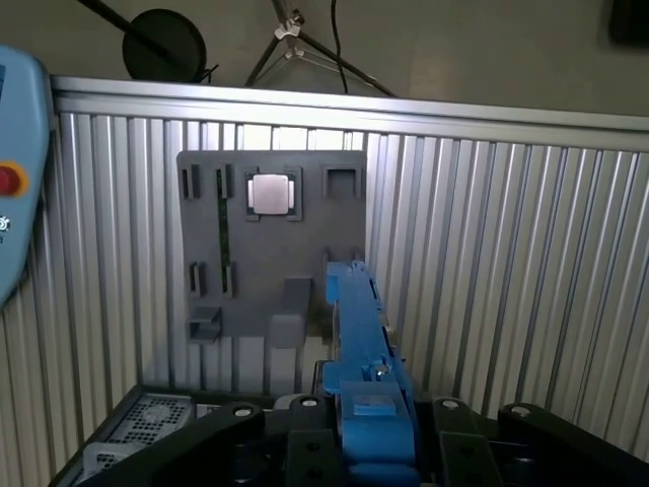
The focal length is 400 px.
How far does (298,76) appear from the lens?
109.2cm

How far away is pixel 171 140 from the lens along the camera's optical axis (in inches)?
17.26

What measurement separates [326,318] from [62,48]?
119.8 cm

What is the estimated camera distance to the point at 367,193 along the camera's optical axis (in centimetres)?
45.2

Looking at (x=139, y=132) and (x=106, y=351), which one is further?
(x=106, y=351)

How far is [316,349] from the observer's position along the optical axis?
484 mm

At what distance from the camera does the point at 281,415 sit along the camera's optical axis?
0.117 meters

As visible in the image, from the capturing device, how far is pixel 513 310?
47.9 cm

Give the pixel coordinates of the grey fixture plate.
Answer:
(275,294)

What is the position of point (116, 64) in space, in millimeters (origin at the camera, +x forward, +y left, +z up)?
(1141, 597, 530)

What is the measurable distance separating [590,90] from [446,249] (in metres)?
1.058

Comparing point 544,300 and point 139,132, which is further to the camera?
point 544,300

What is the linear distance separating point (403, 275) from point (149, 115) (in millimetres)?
334

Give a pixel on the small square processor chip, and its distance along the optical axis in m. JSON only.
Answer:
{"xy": [272, 194], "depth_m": 0.430}

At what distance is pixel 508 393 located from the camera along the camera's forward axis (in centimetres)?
49.8

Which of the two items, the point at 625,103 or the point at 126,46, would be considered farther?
the point at 625,103

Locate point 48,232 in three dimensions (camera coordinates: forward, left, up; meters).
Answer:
(0.456, 0.317, 0.019)

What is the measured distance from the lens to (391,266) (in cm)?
46.7

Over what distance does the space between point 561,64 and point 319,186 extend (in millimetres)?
1100
